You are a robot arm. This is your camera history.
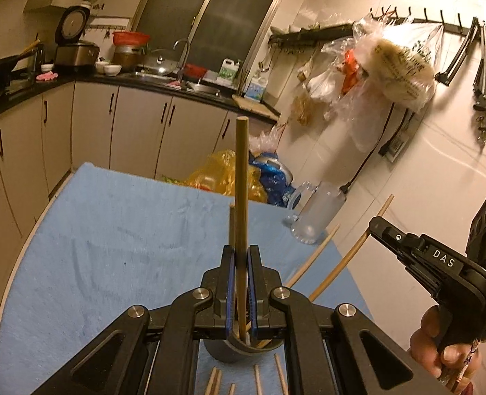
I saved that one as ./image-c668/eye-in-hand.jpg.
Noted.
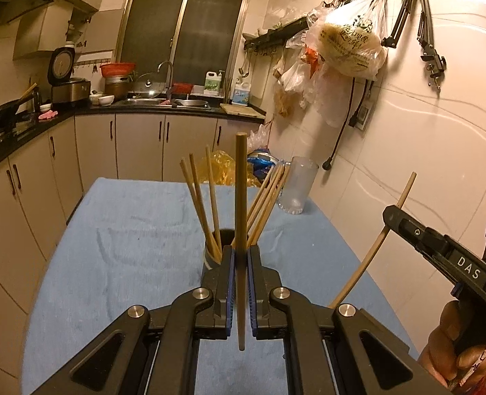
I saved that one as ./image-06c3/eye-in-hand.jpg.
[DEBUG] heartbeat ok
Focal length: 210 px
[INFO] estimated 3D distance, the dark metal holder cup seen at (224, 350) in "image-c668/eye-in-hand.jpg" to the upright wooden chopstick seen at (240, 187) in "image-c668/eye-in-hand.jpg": 21.7 cm
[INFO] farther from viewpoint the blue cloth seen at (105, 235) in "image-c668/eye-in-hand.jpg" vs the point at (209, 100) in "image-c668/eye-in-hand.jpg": The point at (209, 100) in "image-c668/eye-in-hand.jpg"
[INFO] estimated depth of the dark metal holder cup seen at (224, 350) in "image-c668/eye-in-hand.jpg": 20.4 cm
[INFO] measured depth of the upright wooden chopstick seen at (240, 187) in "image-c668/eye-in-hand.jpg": 9.7 cm
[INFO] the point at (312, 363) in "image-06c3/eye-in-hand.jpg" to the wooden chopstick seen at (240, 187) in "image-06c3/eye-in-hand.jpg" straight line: 8.3 cm
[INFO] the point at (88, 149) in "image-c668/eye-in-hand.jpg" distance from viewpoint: 121.2 cm
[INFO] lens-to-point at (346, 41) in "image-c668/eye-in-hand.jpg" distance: 62.1 cm
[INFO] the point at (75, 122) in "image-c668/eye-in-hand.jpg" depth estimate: 106.0 cm
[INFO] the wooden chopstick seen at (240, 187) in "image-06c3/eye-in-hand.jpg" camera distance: 10.5 cm
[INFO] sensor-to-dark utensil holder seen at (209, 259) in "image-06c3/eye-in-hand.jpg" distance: 28.8 cm
